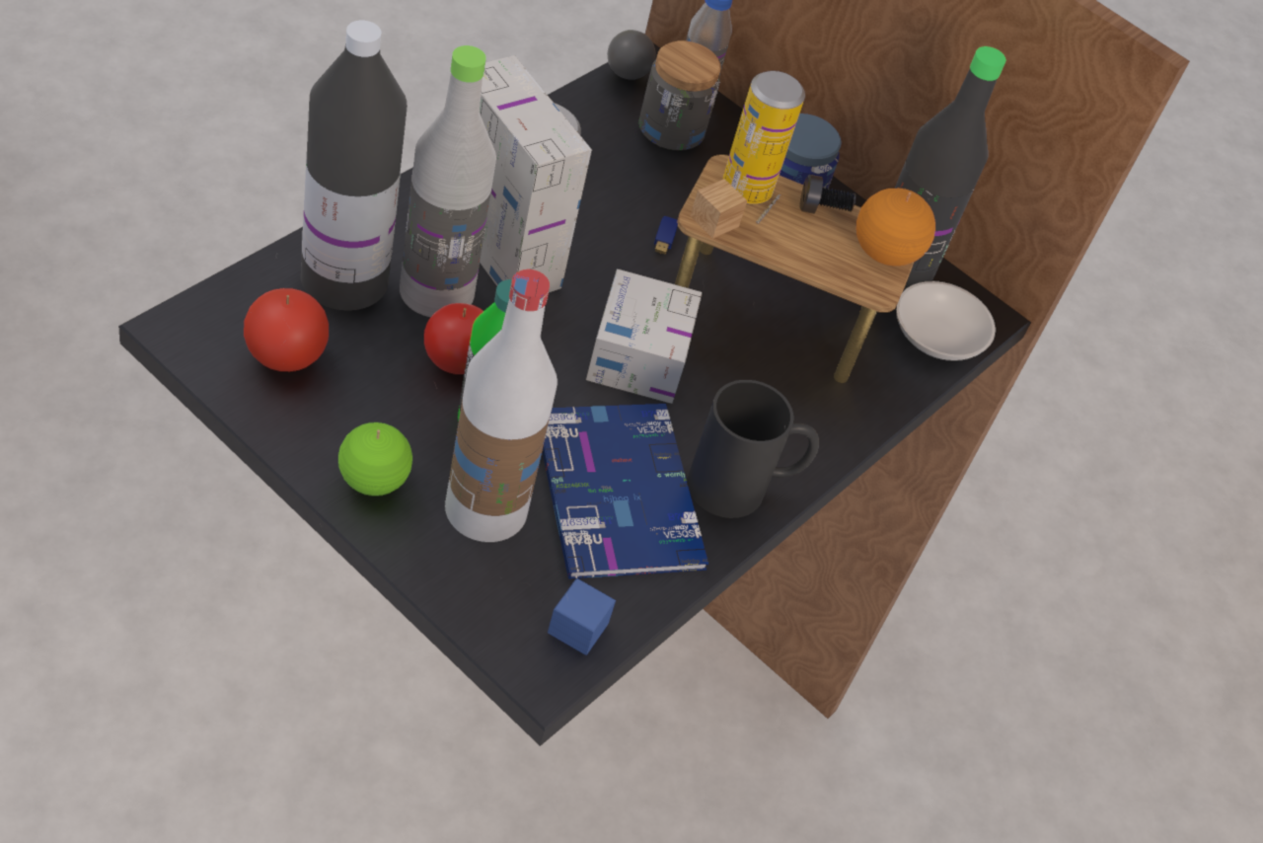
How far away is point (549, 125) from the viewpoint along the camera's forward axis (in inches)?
64.08

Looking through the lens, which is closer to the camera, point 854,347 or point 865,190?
point 854,347

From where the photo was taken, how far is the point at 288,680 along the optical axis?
2.40 metres

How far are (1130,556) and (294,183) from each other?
5.186ft

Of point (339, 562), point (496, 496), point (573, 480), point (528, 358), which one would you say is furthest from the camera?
point (339, 562)

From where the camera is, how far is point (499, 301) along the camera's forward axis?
149.7 centimetres

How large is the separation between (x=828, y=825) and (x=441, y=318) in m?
1.13

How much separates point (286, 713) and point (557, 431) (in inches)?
36.64

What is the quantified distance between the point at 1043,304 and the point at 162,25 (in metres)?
2.02

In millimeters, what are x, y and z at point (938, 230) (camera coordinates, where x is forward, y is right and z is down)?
(1773, 320, -199)

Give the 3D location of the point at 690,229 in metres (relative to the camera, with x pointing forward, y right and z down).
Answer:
(1.674, 0.058, -0.189)

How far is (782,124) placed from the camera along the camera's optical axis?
64.16 inches

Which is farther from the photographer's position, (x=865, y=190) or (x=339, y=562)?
(x=339, y=562)

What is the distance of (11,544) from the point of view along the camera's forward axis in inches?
96.65

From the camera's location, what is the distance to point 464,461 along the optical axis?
1477 millimetres

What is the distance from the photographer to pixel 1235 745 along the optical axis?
2.62 m

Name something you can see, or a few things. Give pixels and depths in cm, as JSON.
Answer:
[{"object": "bowl", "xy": [944, 321], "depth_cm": 183.2}, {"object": "book", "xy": [621, 492], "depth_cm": 159.6}]

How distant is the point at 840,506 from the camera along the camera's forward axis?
225.4 centimetres
